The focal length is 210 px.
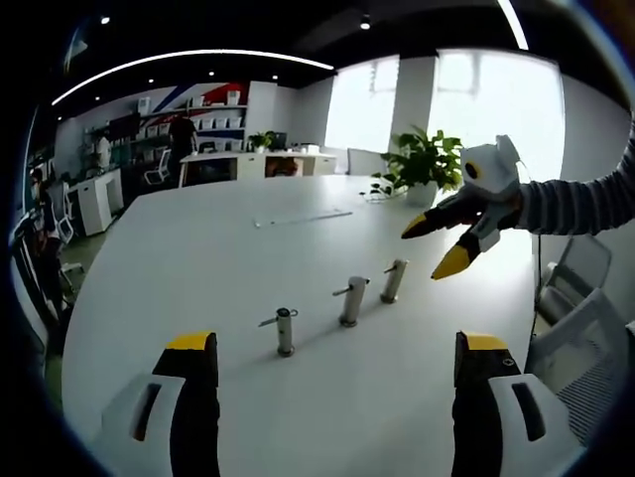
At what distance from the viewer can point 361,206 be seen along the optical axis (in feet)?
2.407

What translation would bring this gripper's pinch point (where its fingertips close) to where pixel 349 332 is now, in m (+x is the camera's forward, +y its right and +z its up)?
(0.125, 0.018, -0.051)

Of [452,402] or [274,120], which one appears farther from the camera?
[274,120]

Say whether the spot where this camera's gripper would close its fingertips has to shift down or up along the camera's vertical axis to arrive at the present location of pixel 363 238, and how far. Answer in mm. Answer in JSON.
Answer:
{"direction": "up", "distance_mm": 70}

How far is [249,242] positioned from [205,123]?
5.031m

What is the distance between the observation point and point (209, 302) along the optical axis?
24.5 centimetres

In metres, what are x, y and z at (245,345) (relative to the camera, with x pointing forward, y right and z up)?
(0.200, -0.096, -0.114)

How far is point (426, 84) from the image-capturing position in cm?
206.5

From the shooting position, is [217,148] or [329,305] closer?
[329,305]

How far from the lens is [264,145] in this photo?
2.997 metres

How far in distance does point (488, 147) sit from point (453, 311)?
0.808 ft

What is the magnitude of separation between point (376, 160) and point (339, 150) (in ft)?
8.003

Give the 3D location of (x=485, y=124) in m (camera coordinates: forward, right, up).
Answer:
(1.717, 1.836, 1.410)

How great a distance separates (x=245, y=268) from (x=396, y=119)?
3.148 metres

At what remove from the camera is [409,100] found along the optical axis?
2.354 m

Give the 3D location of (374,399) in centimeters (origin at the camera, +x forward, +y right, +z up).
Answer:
(16.0, 4.1, -15.2)

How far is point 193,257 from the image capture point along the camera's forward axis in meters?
0.327

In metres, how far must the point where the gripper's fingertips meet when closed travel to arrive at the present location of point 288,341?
0.095

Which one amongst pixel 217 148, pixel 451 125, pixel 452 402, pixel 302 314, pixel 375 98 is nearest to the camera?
pixel 452 402

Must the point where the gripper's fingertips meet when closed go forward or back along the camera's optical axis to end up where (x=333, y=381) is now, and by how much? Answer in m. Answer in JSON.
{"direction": "forward", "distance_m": 0.062}

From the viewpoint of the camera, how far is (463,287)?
0.345 m

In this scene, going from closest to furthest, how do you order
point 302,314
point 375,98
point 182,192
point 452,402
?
point 452,402 < point 302,314 < point 182,192 < point 375,98

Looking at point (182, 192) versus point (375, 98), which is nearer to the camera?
point (182, 192)

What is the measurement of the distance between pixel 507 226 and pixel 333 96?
15.820 ft

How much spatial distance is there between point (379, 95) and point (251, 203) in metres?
3.495

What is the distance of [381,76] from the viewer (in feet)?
9.070

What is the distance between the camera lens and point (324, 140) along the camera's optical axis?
4.324 metres
